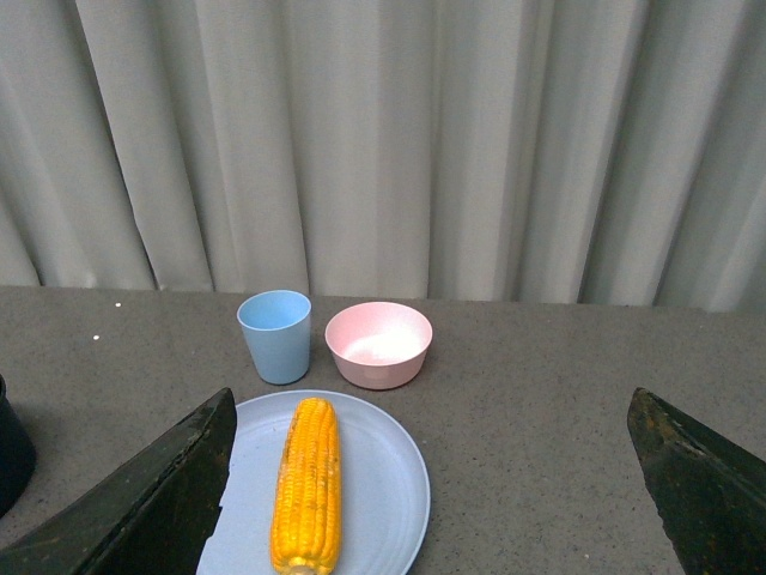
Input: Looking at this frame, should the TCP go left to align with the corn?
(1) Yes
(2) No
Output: (1) Yes
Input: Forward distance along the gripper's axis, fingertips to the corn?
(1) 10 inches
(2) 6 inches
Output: (2) 6 inches
